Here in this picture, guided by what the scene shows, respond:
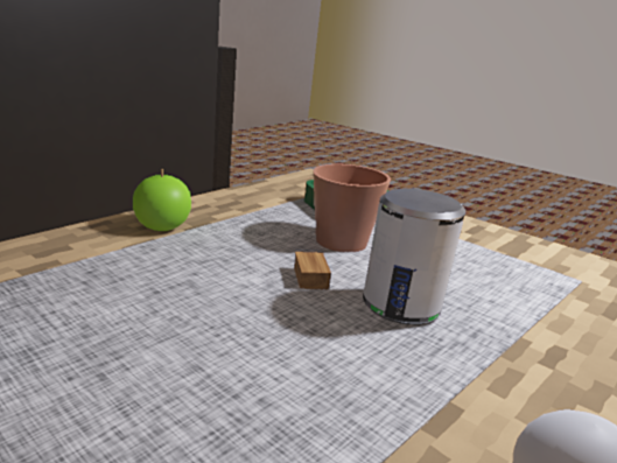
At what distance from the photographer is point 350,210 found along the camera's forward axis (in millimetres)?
611

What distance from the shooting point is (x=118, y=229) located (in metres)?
0.635

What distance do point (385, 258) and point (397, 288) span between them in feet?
0.095

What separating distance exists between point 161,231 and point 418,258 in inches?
12.80

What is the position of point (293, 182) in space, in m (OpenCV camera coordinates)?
(-0.027, -0.082, 0.893)

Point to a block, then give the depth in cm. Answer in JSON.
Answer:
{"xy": [311, 271], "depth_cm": 53.9}

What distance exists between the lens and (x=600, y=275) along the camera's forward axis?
668 mm

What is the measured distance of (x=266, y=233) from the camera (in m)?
0.667

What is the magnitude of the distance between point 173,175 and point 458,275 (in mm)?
672

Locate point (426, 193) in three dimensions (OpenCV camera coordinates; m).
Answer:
(0.108, -0.036, 0.514)

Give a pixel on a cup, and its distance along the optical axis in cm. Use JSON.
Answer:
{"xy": [346, 205], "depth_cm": 60.8}

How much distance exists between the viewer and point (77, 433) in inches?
12.70

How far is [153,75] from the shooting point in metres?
0.974

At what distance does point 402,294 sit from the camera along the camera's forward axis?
0.488m

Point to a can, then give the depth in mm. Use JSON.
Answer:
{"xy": [412, 254], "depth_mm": 473}

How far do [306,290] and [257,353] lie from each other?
0.124m

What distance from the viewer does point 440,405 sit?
0.402 metres
